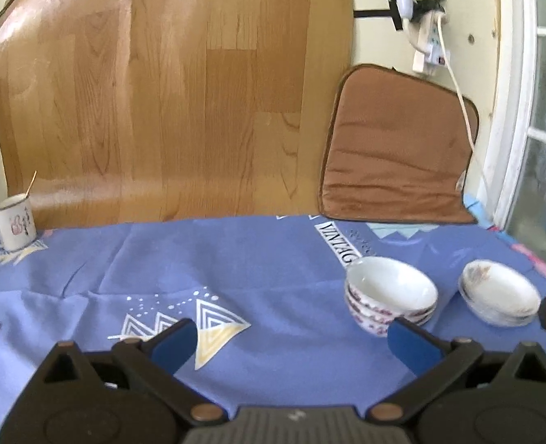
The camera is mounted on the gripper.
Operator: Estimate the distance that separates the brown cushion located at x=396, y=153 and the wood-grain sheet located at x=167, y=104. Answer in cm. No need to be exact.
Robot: 47 centimeters
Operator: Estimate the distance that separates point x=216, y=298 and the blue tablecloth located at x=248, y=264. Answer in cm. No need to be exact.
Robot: 9 centimeters
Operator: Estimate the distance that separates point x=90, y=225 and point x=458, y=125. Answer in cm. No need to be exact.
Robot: 82 centimeters
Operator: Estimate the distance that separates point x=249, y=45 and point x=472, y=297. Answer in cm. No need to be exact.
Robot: 53 centimeters
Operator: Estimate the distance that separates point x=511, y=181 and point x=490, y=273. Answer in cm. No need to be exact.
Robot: 46 centimeters
